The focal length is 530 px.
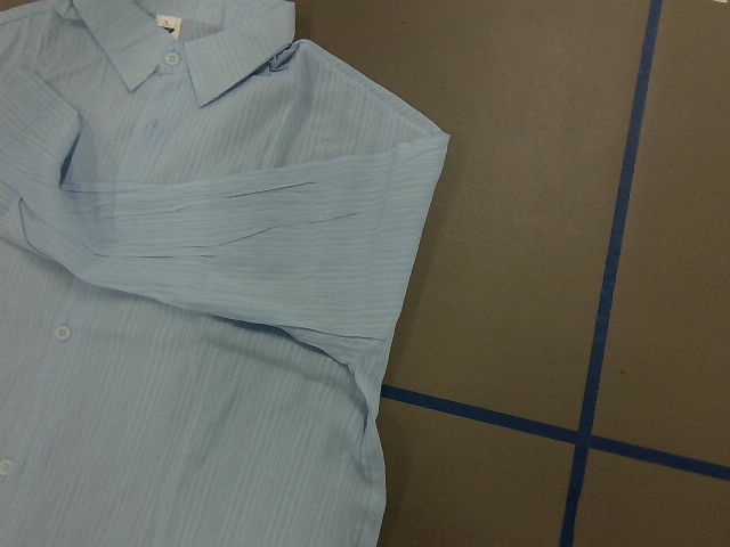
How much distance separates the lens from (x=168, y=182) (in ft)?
1.49

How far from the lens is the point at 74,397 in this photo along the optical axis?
41.7 centimetres

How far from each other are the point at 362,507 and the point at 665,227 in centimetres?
32.9

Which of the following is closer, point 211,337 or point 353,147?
point 211,337

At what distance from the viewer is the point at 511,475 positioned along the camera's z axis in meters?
0.40

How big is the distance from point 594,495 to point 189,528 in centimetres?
30.5

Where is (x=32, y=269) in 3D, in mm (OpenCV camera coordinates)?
(-275, -2, 434)

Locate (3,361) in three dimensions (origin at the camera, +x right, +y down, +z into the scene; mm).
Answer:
(-292, 73, 424)

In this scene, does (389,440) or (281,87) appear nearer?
(389,440)

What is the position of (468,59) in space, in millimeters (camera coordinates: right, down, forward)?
(90, -188, 467)

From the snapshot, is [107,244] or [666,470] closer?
[666,470]

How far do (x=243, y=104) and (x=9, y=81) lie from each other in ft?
0.72

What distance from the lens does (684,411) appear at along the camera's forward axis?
403 mm

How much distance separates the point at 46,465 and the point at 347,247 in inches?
11.42

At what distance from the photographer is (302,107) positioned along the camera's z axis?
0.46 meters

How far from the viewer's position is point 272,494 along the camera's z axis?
1.309 ft

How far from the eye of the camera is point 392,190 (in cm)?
43.4

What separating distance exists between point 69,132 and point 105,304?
159 millimetres

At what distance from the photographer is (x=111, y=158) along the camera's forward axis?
0.46m

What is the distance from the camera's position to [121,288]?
419 millimetres

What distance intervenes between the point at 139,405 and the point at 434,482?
0.24m
